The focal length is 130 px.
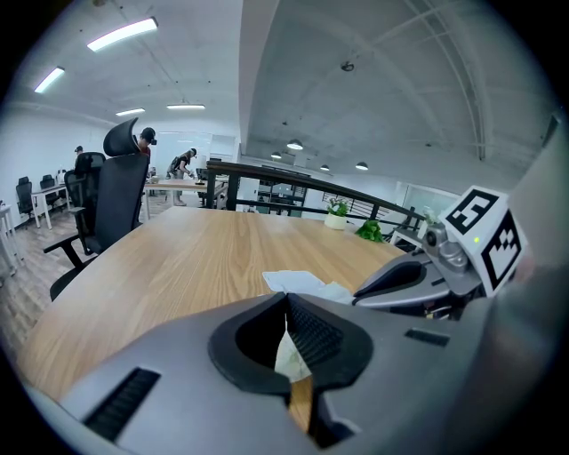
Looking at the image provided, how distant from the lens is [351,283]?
30.3 centimetres

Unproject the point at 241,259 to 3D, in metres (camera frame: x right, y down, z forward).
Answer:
(-0.108, 0.080, 0.327)

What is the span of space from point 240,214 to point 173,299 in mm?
546

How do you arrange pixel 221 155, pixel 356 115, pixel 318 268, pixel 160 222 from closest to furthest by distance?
pixel 318 268, pixel 160 222, pixel 356 115, pixel 221 155

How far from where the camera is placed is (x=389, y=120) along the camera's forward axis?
105.63 inches

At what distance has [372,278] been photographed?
0.157 m

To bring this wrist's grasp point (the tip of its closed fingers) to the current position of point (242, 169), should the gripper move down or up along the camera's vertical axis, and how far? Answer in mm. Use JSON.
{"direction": "up", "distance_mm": 421}

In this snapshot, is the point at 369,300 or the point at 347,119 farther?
the point at 347,119

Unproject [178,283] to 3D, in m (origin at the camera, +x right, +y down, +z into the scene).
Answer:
(-0.198, 0.106, 0.203)

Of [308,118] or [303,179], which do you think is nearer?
[303,179]

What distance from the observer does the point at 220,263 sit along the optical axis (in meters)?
0.293

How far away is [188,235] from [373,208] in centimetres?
162.0

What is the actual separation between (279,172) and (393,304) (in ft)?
2.924

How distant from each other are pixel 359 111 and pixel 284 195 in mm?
5055

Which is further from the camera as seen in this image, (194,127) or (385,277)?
(194,127)

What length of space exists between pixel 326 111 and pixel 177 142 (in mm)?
5190

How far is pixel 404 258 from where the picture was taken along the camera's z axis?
142mm

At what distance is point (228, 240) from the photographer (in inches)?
15.85

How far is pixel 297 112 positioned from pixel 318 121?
83.1 cm

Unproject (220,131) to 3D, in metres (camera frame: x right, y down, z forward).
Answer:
(-2.278, -3.497, 4.000)

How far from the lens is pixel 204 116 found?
3461 mm

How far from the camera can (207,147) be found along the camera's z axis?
4160mm

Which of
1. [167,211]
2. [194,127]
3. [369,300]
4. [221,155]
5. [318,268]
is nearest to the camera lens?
[369,300]

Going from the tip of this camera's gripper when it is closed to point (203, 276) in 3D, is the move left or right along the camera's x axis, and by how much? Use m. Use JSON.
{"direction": "left", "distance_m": 0.171}

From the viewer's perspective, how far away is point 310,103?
10.112 feet

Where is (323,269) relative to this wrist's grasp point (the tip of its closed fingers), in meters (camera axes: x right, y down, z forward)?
(0.098, 0.062, 0.238)

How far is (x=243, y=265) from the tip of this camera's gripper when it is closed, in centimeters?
22.4
